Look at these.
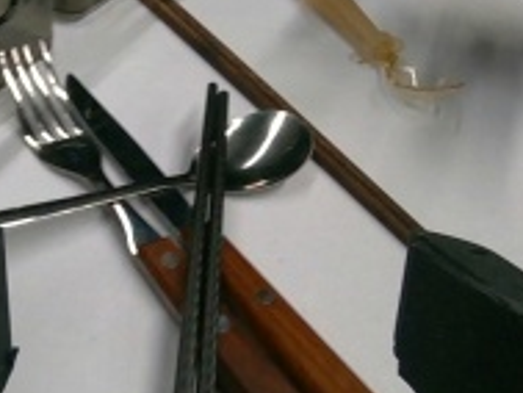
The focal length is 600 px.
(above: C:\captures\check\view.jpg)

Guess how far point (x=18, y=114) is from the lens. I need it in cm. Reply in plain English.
It's 22.6 centimeters away.
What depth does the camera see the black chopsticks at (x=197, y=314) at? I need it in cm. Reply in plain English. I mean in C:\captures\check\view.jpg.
I'd say 17.0 centimeters.
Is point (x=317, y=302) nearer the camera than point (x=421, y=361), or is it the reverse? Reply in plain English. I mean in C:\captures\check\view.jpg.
Point (x=421, y=361) is closer.
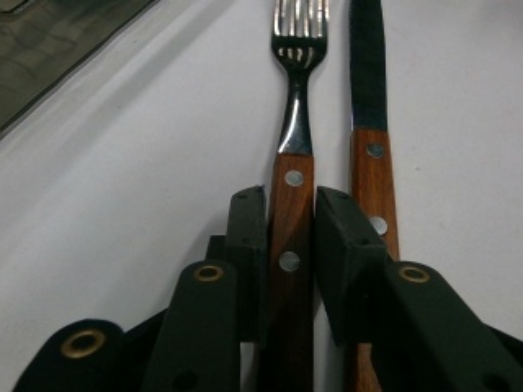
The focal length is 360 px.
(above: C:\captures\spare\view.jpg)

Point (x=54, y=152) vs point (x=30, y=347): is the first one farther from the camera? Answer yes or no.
yes
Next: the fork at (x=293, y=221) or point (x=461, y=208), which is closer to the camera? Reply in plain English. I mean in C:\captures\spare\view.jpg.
The fork at (x=293, y=221) is nearer the lens.
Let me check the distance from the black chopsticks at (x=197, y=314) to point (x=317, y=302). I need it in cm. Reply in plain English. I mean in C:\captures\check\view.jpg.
~5.0 centimeters
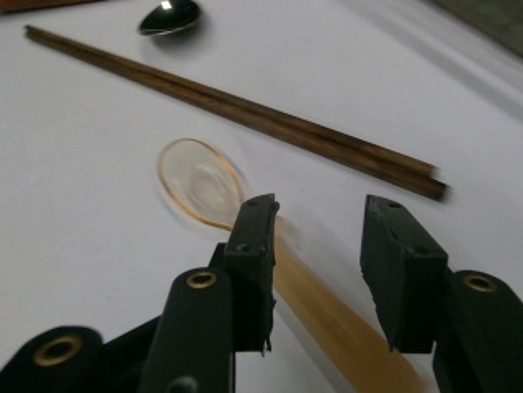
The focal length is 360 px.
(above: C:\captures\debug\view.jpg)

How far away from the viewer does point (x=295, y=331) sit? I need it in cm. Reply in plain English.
About 12.7 centimeters from the camera.
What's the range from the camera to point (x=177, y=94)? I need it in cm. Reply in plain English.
Estimated at 18.4 centimeters.
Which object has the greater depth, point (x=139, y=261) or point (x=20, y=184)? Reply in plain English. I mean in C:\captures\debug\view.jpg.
Point (x=20, y=184) is further.
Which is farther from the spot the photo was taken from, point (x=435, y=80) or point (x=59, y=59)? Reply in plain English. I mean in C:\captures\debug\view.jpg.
Point (x=59, y=59) is more distant.
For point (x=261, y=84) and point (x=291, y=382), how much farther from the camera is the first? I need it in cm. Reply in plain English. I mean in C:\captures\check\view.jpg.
11.8 centimeters farther.
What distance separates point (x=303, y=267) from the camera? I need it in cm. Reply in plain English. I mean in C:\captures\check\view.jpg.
Roughly 21.4 centimeters from the viewpoint.
